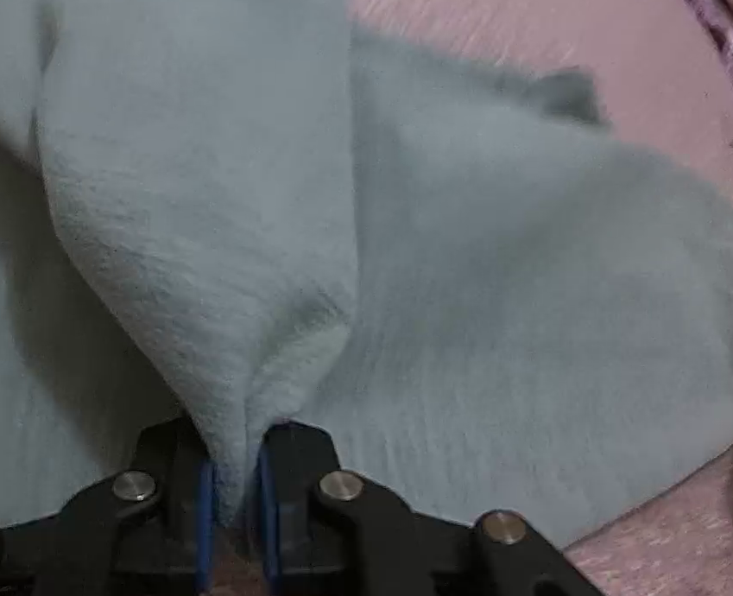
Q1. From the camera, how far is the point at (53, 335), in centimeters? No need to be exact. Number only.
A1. 10

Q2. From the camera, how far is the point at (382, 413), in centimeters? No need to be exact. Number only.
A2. 14

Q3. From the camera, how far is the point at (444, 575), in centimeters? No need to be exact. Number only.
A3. 7

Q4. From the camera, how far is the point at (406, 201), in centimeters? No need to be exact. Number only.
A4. 16

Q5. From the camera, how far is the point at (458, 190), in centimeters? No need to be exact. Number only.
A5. 17

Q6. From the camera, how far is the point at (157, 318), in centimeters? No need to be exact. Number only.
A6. 9

